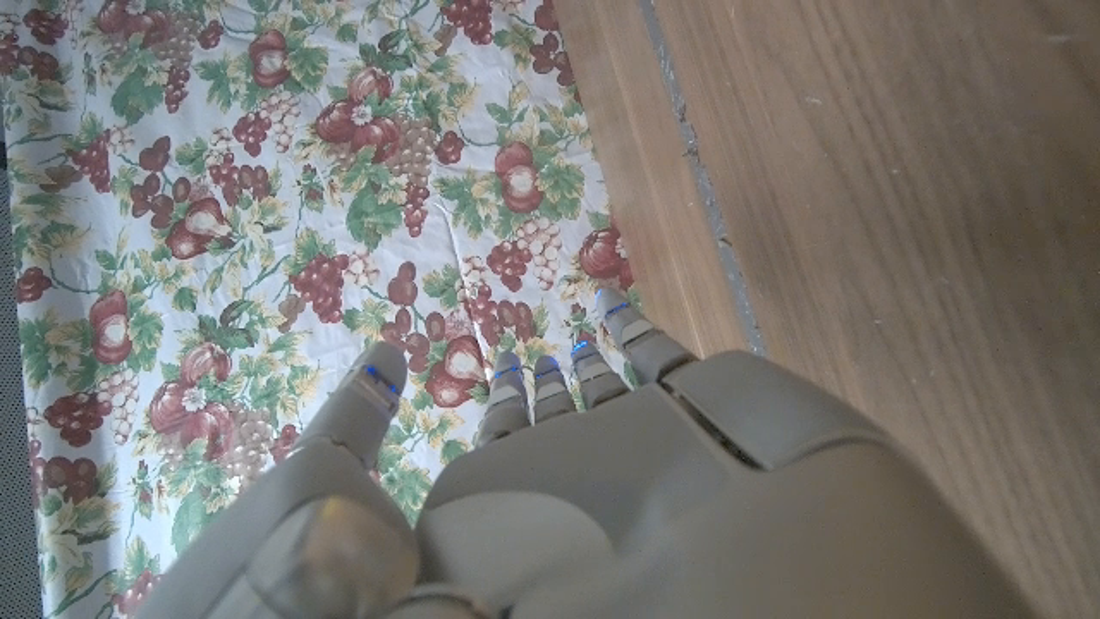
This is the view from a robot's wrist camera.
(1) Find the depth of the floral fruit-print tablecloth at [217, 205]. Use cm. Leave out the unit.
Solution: 54.7
